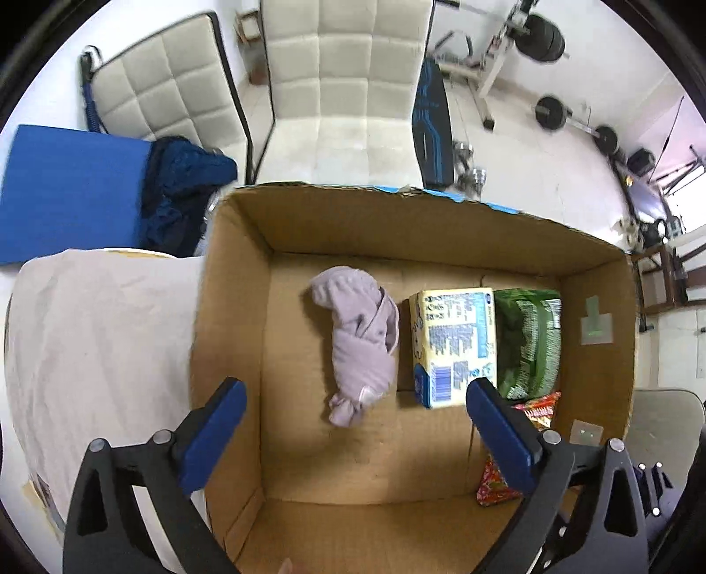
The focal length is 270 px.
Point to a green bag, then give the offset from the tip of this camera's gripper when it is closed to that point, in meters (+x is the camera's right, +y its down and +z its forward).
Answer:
[532, 342], offset (0.143, 0.000, 0.055)

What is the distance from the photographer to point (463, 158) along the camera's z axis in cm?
100.6

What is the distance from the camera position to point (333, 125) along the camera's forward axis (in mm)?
608

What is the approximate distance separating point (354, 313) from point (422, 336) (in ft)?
0.178

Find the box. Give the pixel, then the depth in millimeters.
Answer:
(233, 309), 158 millimeters

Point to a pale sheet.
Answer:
(102, 335)

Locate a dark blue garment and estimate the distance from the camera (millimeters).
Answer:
[185, 186], 484 millimeters

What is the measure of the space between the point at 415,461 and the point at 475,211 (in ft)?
0.675

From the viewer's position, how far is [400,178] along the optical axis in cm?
58.9

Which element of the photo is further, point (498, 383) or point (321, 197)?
point (498, 383)

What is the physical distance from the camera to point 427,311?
190mm

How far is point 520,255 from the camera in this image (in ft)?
0.649

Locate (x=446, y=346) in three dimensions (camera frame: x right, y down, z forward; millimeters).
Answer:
(65, 33, 185)

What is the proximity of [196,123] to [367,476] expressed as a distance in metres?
0.765

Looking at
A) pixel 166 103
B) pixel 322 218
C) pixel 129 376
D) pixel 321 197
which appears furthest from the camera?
pixel 166 103

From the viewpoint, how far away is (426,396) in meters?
0.186

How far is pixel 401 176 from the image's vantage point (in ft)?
1.938

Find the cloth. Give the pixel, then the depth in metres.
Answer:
[360, 342], 0.183 metres

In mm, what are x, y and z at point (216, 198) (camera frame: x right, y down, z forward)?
(-320, -233, 542)

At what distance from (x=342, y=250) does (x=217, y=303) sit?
0.112m

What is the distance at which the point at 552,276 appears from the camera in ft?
0.779

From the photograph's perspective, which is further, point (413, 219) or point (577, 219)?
point (577, 219)

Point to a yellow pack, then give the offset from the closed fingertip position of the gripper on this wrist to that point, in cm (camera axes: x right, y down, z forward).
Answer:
[454, 345], offset (7.1, -0.2, 5.4)
